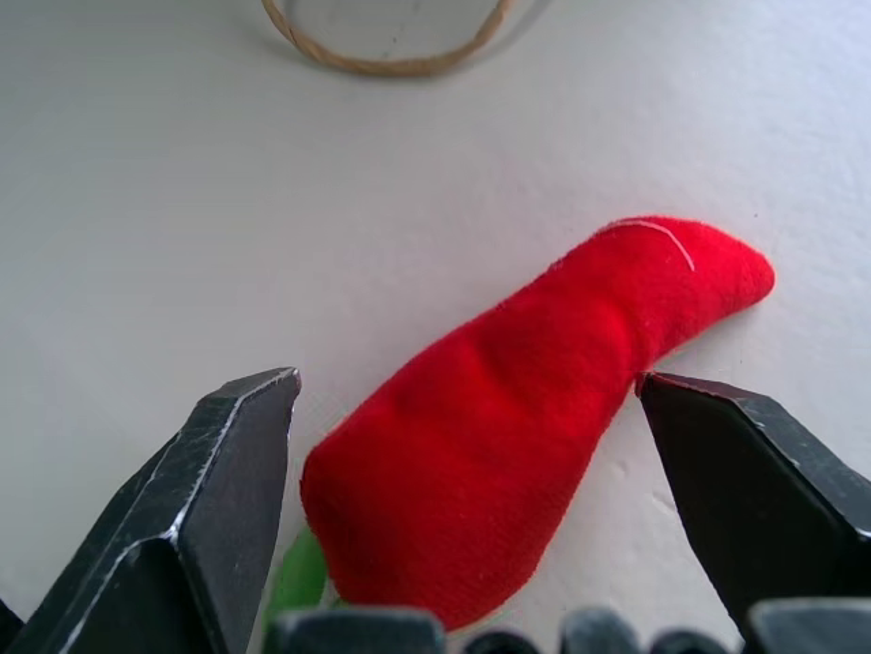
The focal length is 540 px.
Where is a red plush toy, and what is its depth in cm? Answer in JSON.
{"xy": [524, 408], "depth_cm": 10.2}
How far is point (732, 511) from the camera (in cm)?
7.4
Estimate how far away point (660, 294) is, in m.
0.114
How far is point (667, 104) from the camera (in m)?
0.161
